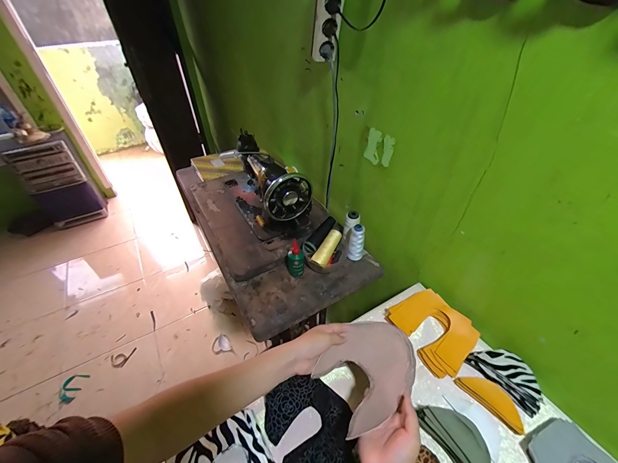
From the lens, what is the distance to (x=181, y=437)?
0.337 meters

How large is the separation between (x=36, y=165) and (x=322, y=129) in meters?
1.859

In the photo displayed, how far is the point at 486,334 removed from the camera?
0.584 metres

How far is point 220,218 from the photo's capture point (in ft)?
2.941

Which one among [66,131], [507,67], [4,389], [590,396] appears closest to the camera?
[507,67]

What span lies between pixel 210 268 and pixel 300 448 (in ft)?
4.576

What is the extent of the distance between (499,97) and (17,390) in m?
1.978

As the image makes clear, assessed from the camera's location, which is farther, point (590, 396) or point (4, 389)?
point (4, 389)

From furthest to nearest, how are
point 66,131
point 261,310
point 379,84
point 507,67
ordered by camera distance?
point 66,131 > point 261,310 > point 379,84 > point 507,67

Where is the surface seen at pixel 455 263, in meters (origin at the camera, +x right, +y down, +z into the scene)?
(0.321, 0.069, 0.601)

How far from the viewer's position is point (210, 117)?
2.138 meters

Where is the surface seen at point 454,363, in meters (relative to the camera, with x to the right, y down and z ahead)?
(0.294, 0.266, 0.556)

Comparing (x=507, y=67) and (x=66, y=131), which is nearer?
(x=507, y=67)

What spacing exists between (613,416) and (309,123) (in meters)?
0.948

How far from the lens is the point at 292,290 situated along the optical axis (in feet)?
2.351

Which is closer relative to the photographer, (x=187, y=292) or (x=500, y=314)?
(x=500, y=314)

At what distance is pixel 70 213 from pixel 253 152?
174.8cm

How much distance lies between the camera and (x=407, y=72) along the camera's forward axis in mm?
541

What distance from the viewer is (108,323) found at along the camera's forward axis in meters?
1.418

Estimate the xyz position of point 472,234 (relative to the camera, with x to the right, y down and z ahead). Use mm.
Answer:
(322, 5, 542)

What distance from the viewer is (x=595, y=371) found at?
429mm

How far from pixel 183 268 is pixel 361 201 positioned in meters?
1.312

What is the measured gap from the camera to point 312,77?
81.1 centimetres
